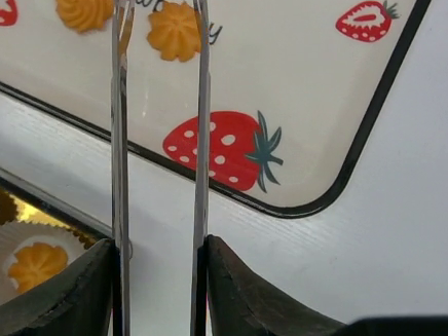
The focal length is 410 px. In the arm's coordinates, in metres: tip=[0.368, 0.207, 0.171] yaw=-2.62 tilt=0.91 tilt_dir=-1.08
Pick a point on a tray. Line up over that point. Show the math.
Tray: at (21, 201)
Going straight down, the gripper lands at: (162, 229)
Offset right in the image ~ -0.095 m
Offset up in the image ~ 0.021 m
Image right, in the arm's axes = (cos(yaw), sin(yaw)) = (cos(-2.62), sin(-2.62)) = (-0.867, -0.498)
Image up, in the arm's axes = (-sin(yaw), cos(yaw)) = (0.498, -0.867)
Move = offset right * image right + offset up * image up = -0.095 * (-0.867, -0.498) + 0.021 * (0.498, -0.867) = (0.093, 0.029) m
New position = tip + move = (0.368, 0.207) + (0.093, 0.029) = (0.461, 0.236) m
Distance to move = sqrt(0.093**2 + 0.029**2) = 0.097 m
Lined up before moving (within 0.02 m)? 0.097 >= 0.02, so no
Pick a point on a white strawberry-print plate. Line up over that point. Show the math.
White strawberry-print plate: at (314, 23)
Going straight down, the gripper lands at: (162, 229)
Offset right in the image ~ 0.112 m
Offset up in the image ~ 0.148 m
Image right, in the arm's axes = (cos(yaw), sin(yaw)) = (cos(-2.62), sin(-2.62)) = (-0.867, -0.498)
Image up, in the arm's axes = (-sin(yaw), cos(yaw)) = (0.498, -0.867)
Move = offset right * image right + offset up * image up = 0.112 * (-0.867, -0.498) + 0.148 * (0.498, -0.867) = (-0.023, -0.184) m
New position = tip + move = (0.368, 0.207) + (-0.023, -0.184) = (0.345, 0.023) m
Distance to move = sqrt((-0.023)**2 + (-0.184)**2) = 0.185 m
Lined up before moving (within 0.02 m)? 0.185 >= 0.02, so no
